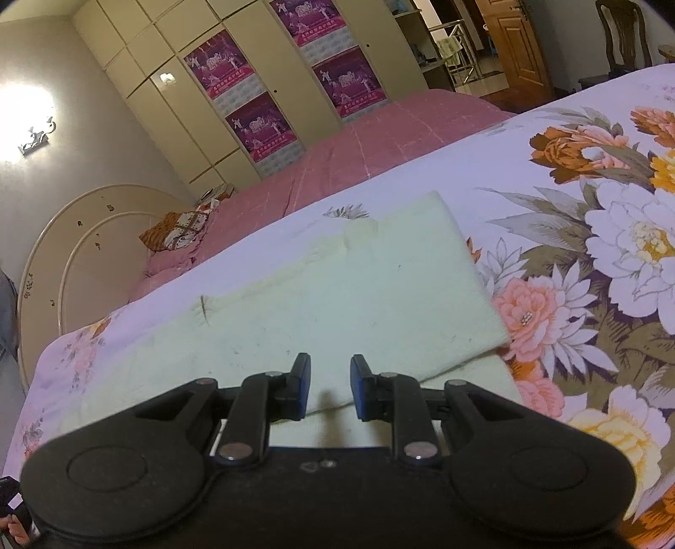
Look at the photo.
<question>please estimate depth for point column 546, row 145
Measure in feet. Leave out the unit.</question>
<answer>0.8</answer>
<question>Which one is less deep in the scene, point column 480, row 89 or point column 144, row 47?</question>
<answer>point column 144, row 47</answer>
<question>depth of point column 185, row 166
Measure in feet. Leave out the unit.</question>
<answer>7.5</answer>
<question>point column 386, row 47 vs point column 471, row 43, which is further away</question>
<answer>point column 471, row 43</answer>
